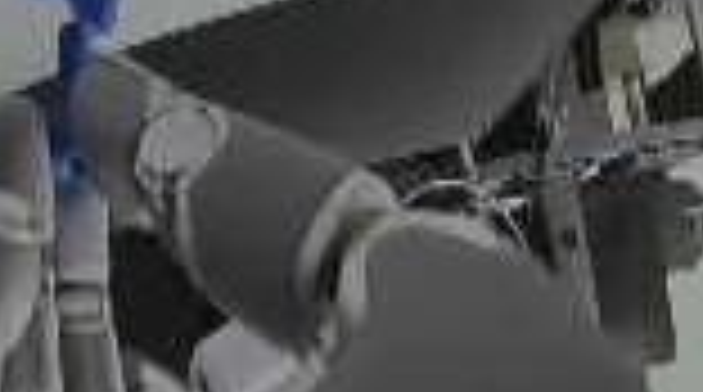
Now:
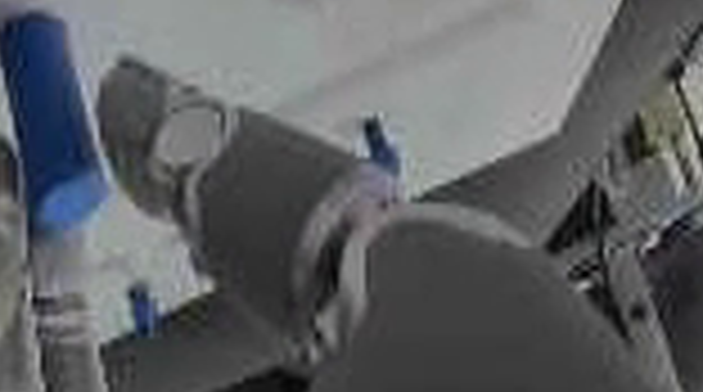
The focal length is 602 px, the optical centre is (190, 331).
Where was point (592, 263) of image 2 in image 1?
[525, 182]
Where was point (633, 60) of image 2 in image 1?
out of view
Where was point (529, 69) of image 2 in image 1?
out of view
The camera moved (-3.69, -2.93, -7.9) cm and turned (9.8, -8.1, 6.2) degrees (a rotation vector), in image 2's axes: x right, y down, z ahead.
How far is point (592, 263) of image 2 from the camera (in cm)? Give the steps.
In image 1: (525, 182)
Lens distortion: too large to triangulate
Depth by eye ~ 111.8 cm
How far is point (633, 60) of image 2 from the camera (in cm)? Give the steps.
In image 1: out of view, so can't triangulate
Depth by eye ~ 26.1 cm
